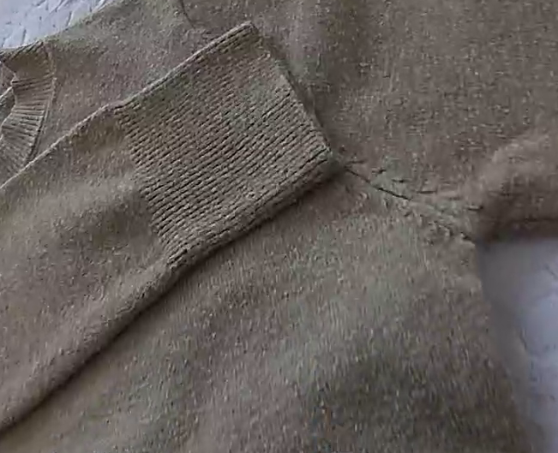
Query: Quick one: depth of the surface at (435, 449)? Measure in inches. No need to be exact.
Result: Maybe 6 inches.
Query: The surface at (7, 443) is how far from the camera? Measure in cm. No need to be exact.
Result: Roughly 20 centimetres.
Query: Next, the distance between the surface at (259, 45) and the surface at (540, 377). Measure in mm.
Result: 153 millimetres
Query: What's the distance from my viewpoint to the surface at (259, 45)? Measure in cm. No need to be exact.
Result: Depth: 20 centimetres.
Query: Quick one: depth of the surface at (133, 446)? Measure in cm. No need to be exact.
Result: Its depth is about 18 centimetres.
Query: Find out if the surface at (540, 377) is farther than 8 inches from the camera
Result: No
